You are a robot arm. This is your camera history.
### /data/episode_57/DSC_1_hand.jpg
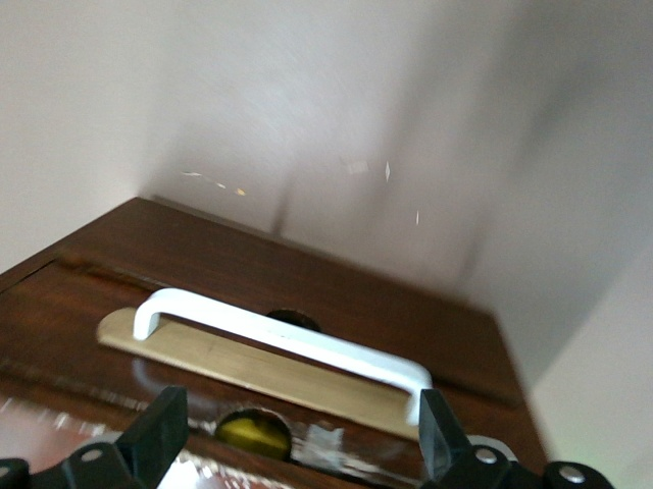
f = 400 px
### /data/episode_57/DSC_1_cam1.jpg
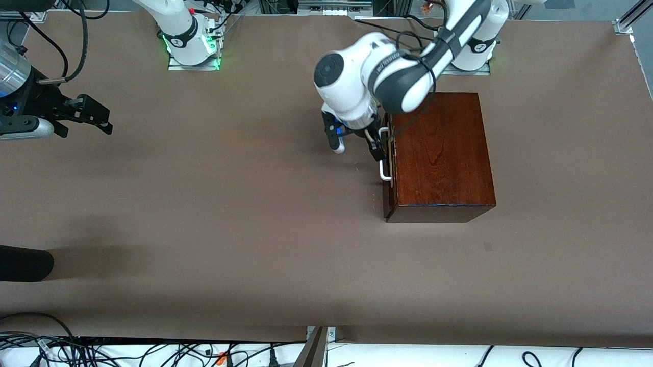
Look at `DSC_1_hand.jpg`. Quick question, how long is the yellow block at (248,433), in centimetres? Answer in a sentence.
Measured along its longest side, the yellow block at (248,433) is about 3.2 cm.
